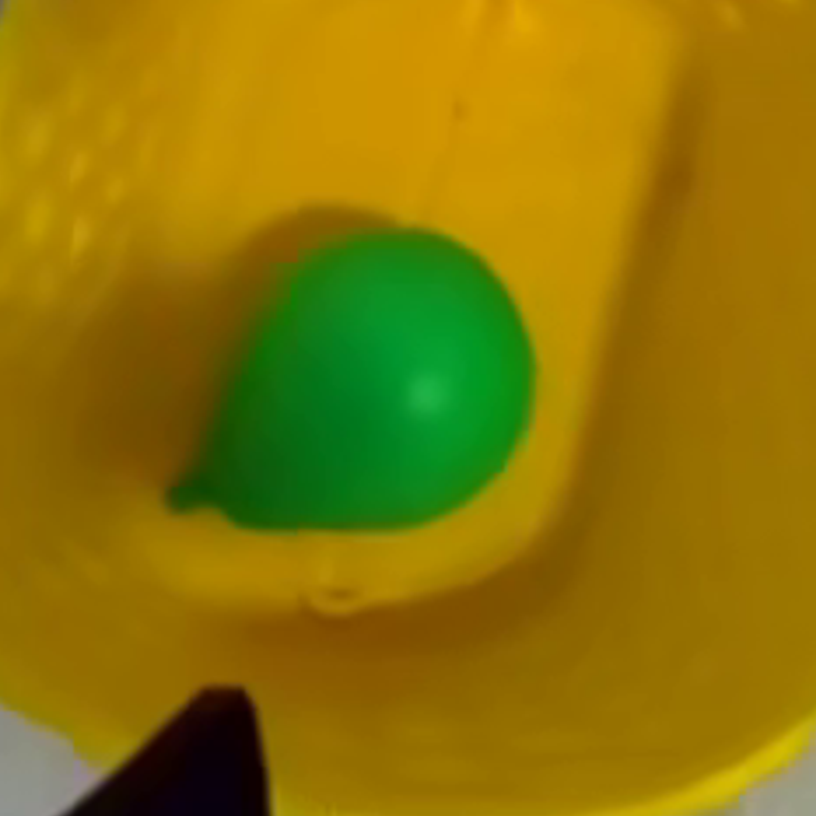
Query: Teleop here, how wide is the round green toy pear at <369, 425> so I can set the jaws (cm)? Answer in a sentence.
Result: To grasp the round green toy pear at <369, 425>, the gripper must open about 6.9 cm.
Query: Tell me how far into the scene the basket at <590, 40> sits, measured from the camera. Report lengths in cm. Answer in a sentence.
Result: The basket at <590, 40> is at a depth of 35.2 cm.
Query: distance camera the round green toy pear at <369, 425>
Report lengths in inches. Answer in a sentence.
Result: Relative to the camera, the round green toy pear at <369, 425> sits at a depth of 12.3 in.
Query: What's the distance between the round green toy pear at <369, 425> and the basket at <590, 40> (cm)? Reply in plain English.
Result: Straight-line distance, the round green toy pear at <369, 425> to the basket at <590, 40>: 12.4 cm.
